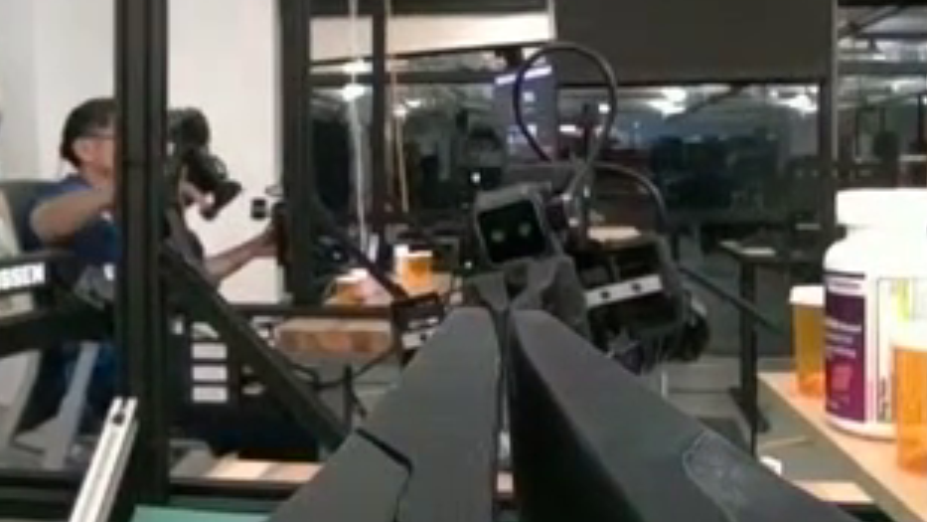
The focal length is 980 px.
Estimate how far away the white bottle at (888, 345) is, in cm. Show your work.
Real span ~ 13.3 cm
Edges: (888, 189), (888, 436)
Span in the image = 436 - 189 = 247 px
Distance = focal length * real span / span in the image = 980 * 13.3 / 247 = 52.8 cm
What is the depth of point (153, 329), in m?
0.805
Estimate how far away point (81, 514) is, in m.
0.751
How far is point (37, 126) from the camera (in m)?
3.351
